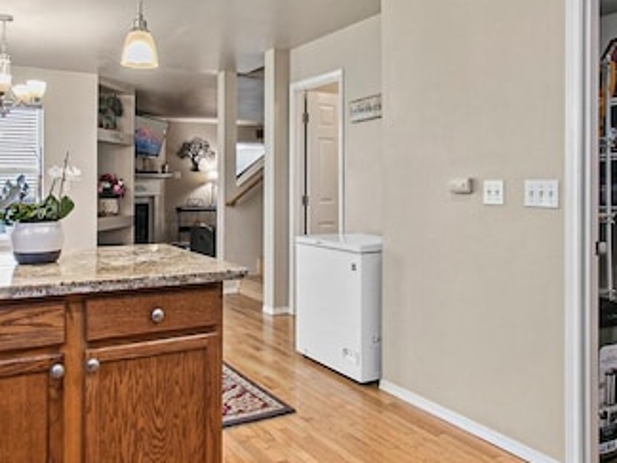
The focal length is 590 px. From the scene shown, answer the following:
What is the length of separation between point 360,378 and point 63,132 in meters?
4.28

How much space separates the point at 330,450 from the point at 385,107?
6.22 feet

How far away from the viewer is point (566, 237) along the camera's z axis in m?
2.48

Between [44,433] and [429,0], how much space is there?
106 inches

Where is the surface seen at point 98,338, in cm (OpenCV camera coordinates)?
(-66, 33, 182)

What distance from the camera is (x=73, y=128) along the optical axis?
615 cm

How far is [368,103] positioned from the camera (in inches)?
178

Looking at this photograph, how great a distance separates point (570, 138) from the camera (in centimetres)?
245

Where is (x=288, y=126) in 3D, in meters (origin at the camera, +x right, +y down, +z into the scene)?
(-0.20, -0.98, 5.42)

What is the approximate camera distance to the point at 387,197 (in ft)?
11.4

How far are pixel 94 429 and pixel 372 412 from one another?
1.76 metres

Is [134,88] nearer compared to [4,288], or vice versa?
[4,288]

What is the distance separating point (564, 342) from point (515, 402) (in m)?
0.41

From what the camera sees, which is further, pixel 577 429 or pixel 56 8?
pixel 56 8

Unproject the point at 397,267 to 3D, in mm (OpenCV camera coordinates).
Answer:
(493, 199, 3418)

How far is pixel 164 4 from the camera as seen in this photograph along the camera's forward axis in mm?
3921

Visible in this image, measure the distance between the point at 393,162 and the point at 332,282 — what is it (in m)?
0.91

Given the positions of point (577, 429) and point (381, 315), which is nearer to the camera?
point (577, 429)

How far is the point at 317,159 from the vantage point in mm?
5470

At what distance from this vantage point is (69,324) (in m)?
1.78

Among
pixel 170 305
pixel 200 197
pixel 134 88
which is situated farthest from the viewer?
pixel 200 197

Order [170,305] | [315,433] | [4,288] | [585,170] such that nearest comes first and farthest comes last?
[4,288] < [170,305] < [585,170] < [315,433]

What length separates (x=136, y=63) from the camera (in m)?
2.35
